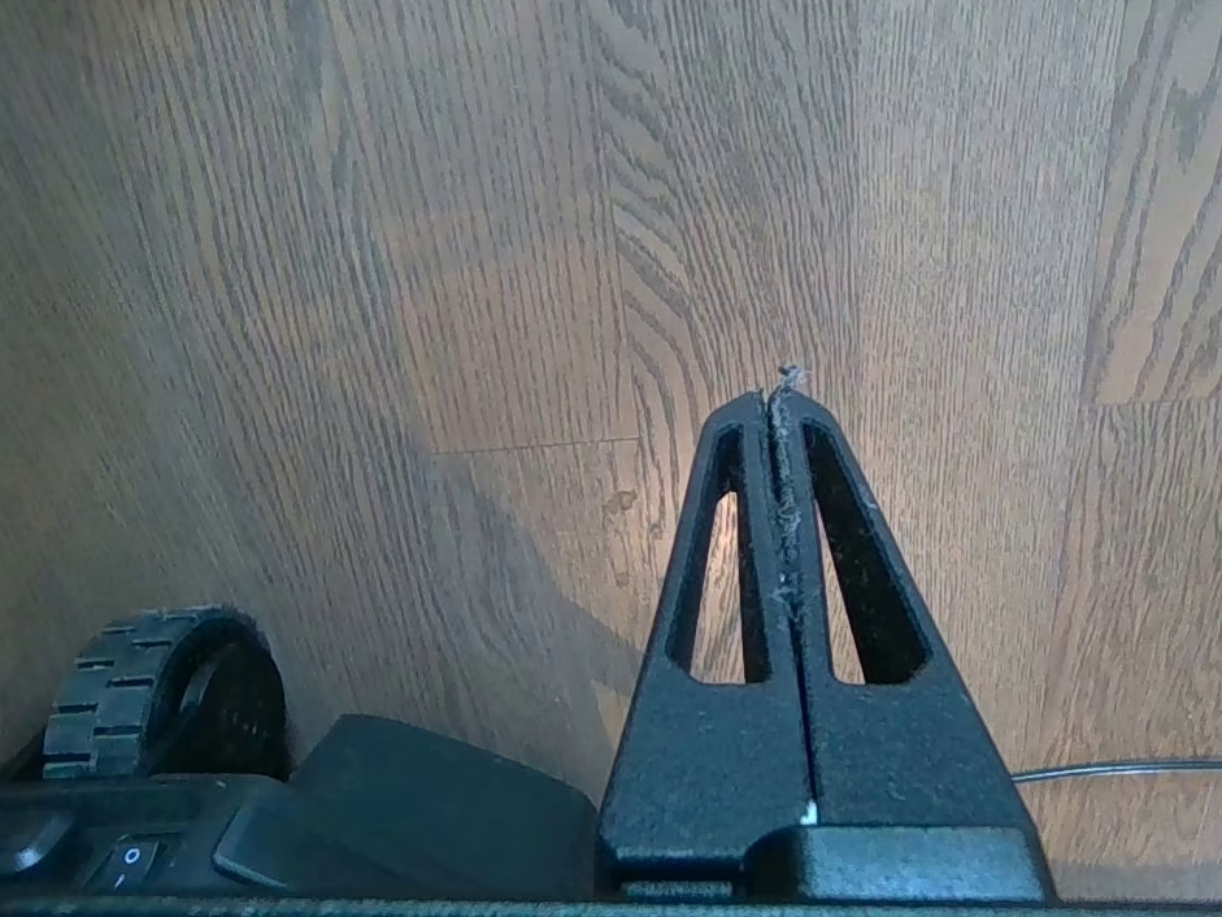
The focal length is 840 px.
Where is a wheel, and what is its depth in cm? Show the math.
Pixel: (169, 707)
Edges: (60, 693), (282, 690)
Size in the image = √((282 - 60)² + (693 - 690)²) = 222 px
Actual size ≈ 12.1 cm
Depth = focal length × actual size / size in the image = 840 × 12.1 / 222 = 45.8 cm
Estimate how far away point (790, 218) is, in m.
0.429
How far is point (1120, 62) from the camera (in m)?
0.396
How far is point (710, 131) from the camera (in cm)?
41.3
